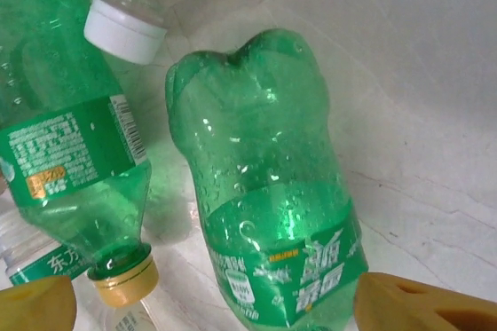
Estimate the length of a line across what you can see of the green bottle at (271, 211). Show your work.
Physical size ≈ 5.5 cm
Endpoints: (204, 232), (347, 189)
Size in the image = √((347 − 204)² + (232 − 189)²) = 149 px
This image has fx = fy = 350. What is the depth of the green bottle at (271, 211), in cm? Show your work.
Depth = focal length × physical size ÷ size in the image = 350 × 5.5 ÷ 149 = 12.9 cm
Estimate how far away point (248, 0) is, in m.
0.155
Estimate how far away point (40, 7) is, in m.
0.130
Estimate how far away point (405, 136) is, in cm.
15.5
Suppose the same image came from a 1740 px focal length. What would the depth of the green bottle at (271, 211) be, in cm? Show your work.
Depth = focal length × physical size ÷ size in the image = 1740 × 5.5 ÷ 149 = 64.2 cm
